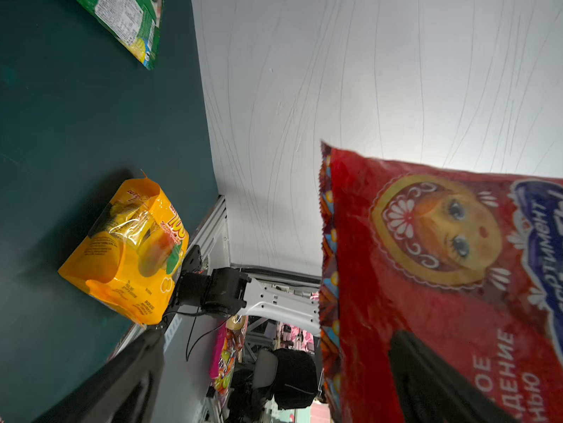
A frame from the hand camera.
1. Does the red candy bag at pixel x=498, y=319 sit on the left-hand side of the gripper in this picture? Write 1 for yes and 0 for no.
0
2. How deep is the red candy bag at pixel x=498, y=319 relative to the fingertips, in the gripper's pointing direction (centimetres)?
1.7
